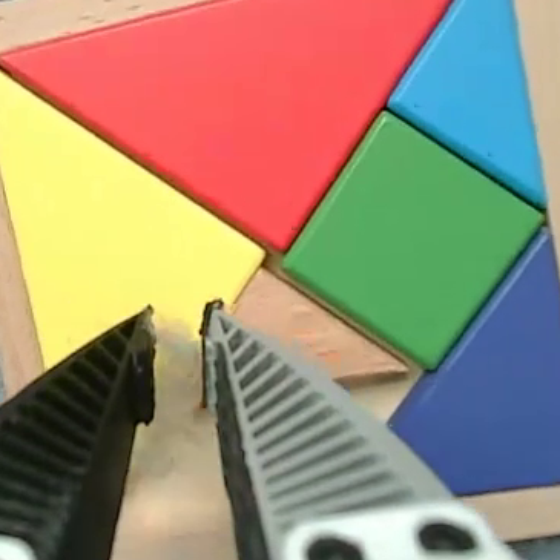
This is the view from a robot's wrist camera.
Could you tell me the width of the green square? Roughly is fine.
34 millimetres
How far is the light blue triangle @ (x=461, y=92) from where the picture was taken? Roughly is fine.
125 millimetres
